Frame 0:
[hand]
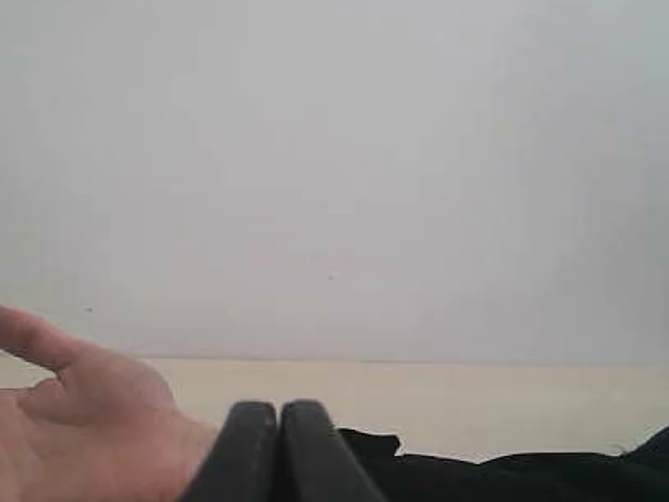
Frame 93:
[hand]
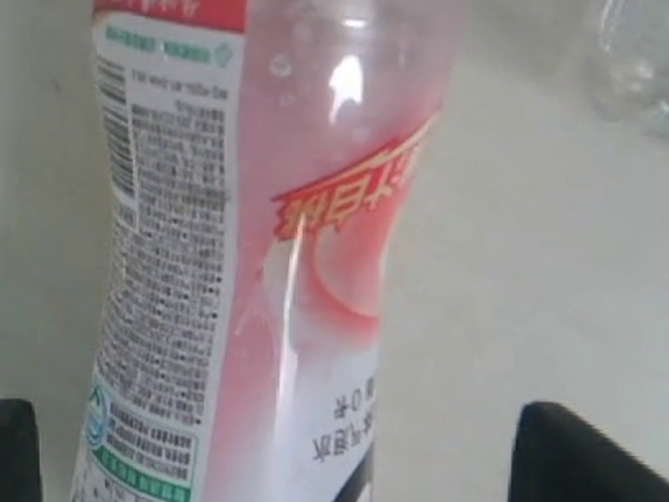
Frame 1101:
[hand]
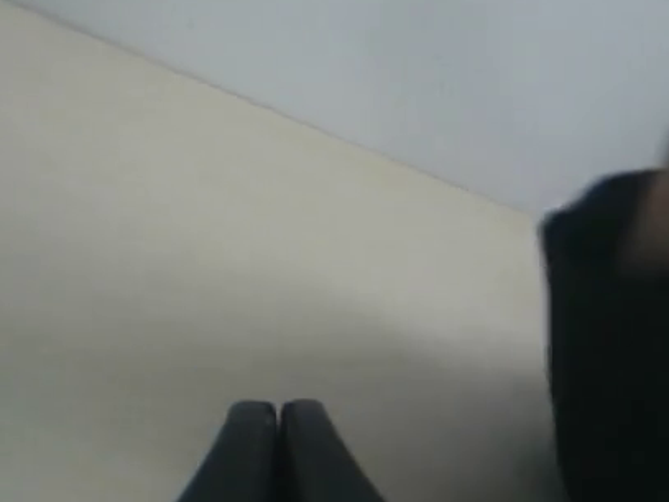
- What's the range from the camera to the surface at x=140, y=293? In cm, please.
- 46.4 cm
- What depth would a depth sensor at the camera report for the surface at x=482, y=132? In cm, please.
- 69.6 cm
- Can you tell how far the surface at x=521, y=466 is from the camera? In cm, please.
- 48.8 cm
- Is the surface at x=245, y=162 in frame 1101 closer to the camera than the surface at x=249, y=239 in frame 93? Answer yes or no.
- no
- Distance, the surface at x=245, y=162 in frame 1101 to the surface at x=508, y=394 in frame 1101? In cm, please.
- 25.6 cm
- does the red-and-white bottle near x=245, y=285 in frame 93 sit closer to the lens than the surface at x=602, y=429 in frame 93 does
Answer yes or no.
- yes
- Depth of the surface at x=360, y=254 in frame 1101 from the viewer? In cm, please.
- 58.7 cm
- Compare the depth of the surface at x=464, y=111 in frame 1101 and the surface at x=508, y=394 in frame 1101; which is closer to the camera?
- the surface at x=508, y=394 in frame 1101
